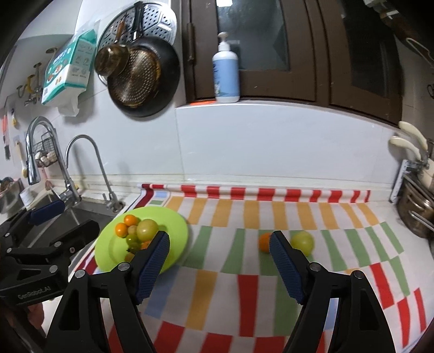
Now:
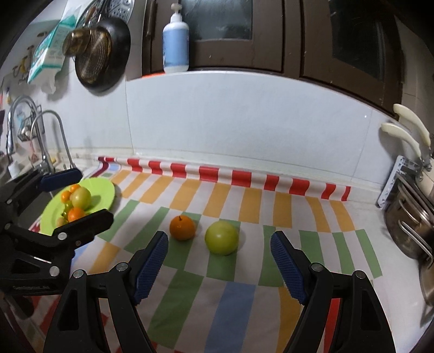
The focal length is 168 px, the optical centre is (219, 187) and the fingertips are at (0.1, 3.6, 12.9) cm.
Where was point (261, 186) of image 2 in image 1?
[307, 199]
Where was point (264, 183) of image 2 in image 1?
[310, 197]
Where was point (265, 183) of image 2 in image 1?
[311, 196]
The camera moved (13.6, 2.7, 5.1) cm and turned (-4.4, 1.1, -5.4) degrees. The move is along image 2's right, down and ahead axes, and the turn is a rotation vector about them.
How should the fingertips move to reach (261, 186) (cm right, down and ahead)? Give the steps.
Same point in image 1: (307, 199)
Lens distortion: too large to triangulate
Depth by eye ≈ 36.9 cm
Right of the camera ≈ 9.4 cm
Down from the camera ≈ -0.2 cm
From the fingertips = (right, down, depth) - fingertips = (9.4, -0.2, 36.9) - (0.1, 3.6, 12.9) = (9.3, -3.8, 24.0) cm
Would closing now pinch that exact spot? no
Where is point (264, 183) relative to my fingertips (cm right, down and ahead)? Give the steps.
Same point in image 1: (310, 197)
Lens distortion: too large to triangulate
Depth by eye ≈ 36.3 cm
Right of the camera ≈ 10.1 cm
Down from the camera ≈ -0.7 cm
From the fingertips = (right, down, depth) - fingertips = (10.1, -0.7, 36.3) - (0.1, 3.6, 12.9) = (10.0, -4.3, 23.4) cm
Would closing now pinch that exact spot? no
